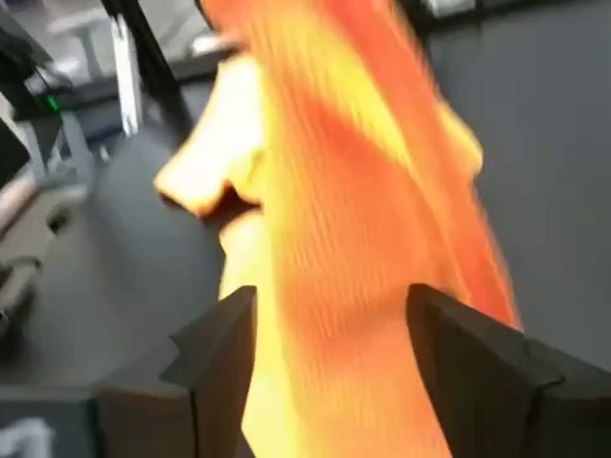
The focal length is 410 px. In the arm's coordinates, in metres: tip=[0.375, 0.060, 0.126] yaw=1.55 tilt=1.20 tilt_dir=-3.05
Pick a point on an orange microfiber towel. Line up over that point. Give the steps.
Orange microfiber towel: at (331, 135)
Where the gripper would land: (333, 309)
Gap right in the image ≈ 0.010 m
Gap up in the image ≈ 0.023 m
Image right, in the arm's axes = (cos(yaw), sin(yaw)) = (cos(1.55), sin(1.55)) = (0.021, 1.000)
Image up, in the arm's axes = (-sin(yaw), cos(yaw)) = (-1.000, 0.021)
Move = gap right × image right + gap up × image up = 0.010 × (0.021, 1.000) + 0.023 × (-1.000, 0.021) = (-0.023, 0.010) m
Target = tip + move = (0.375, 0.060) + (-0.023, 0.010) = (0.352, 0.070) m
Length of the move = √((-0.023)² + 0.010²) = 0.025 m
Lined up to begin with (within 0.02 m)? 0.025 ≥ 0.02, so no
